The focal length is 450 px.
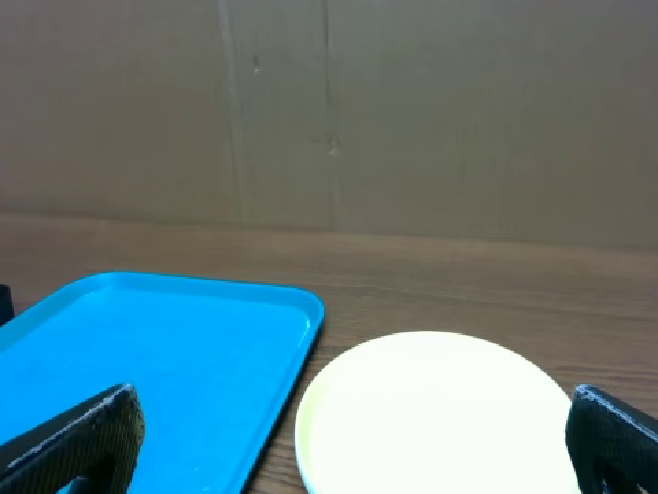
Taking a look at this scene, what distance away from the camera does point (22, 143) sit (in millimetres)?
737

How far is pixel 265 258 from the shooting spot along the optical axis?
0.576 meters

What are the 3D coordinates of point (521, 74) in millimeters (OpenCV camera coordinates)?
(229, -204, 513)

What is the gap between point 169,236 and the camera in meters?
0.653

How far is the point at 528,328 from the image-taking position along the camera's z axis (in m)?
0.416

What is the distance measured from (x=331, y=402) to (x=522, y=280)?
0.292m

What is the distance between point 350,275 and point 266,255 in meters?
0.122

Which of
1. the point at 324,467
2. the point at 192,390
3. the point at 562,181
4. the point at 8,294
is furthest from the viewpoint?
the point at 562,181

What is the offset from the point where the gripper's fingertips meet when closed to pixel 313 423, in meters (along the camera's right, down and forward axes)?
(-0.015, 0.085, 0.208)

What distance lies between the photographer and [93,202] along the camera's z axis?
0.751 meters

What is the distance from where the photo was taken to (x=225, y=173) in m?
0.668

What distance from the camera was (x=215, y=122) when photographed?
63.8 cm

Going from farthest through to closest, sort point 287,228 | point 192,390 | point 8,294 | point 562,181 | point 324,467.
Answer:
point 287,228, point 562,181, point 8,294, point 192,390, point 324,467

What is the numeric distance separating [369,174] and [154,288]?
12.13 inches

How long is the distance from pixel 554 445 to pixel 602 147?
396 mm

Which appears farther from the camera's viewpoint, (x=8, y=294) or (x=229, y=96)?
(x=229, y=96)

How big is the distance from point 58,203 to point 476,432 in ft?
2.476

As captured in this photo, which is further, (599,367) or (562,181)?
(562,181)

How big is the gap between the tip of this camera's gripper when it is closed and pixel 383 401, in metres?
0.252

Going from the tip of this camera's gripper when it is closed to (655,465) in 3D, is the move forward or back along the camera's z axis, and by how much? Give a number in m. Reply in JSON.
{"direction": "back", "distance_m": 0.029}

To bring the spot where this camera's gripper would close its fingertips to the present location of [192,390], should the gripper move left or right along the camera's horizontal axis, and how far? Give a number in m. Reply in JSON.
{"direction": "left", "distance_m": 0.113}

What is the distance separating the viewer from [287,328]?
431mm

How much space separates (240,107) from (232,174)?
10.0 centimetres

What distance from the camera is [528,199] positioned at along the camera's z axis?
1.869 feet

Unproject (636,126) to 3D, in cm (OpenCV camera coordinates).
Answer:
(36.5, -14.2, 50.3)

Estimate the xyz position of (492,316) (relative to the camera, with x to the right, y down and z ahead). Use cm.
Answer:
(16.5, 7.0, 43.8)

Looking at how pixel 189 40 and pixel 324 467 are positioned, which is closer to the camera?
pixel 324 467
